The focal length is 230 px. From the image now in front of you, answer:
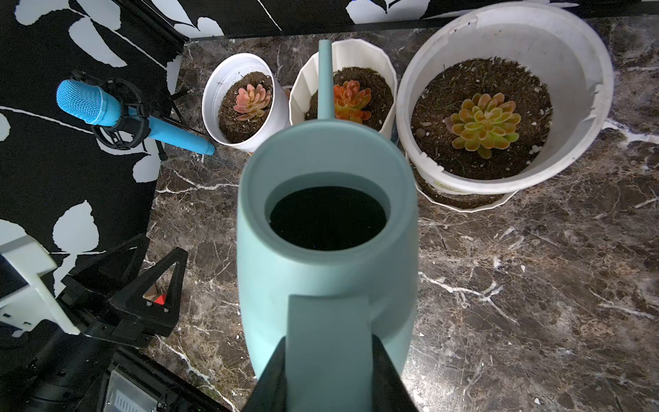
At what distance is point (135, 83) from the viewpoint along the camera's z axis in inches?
20.92

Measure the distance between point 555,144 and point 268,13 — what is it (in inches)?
20.13

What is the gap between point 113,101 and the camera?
332 mm

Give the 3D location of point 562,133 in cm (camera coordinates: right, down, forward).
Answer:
(22.1, -6.8, 21.5)

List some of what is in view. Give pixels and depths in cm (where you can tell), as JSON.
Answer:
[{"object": "long narrow spout", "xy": [324, 77]}, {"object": "orange-pink succulent", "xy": [350, 99], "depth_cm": 29.6}]

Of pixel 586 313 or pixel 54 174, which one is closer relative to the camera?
pixel 586 313

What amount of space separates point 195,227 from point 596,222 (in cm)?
67.2

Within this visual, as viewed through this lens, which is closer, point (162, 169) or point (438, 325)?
point (438, 325)

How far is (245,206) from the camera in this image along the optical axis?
0.089 m

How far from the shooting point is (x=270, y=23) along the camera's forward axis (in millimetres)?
479

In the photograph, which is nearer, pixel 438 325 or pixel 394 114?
pixel 394 114

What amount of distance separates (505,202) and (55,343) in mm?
536

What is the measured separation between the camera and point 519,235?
315mm

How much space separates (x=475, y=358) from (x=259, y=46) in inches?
25.47

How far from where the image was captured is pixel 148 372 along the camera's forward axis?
1.730ft

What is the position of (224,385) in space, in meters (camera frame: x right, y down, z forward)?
(-0.204, 0.324, 0.461)

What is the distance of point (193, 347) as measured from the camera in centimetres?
49.4

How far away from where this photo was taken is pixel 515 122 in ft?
0.778
